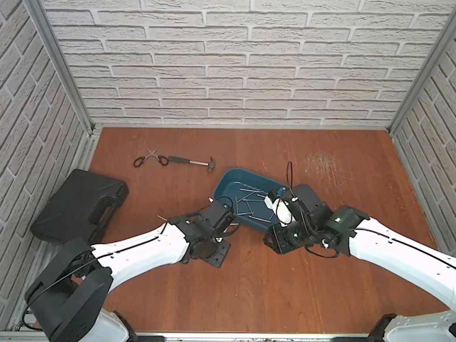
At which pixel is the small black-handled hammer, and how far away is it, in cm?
(211, 165), 110.3 cm
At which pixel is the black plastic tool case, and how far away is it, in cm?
(84, 197), 96.5 cm
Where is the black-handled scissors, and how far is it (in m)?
(139, 162), 1.120 m
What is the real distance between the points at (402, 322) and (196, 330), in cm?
46.3
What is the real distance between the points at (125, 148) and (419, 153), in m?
1.043
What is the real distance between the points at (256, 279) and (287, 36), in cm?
72.3
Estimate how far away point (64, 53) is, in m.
1.020
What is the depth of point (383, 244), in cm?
52.4
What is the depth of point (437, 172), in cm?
102.3
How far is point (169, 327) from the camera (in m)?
0.799
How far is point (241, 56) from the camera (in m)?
1.040
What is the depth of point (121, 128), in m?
1.238
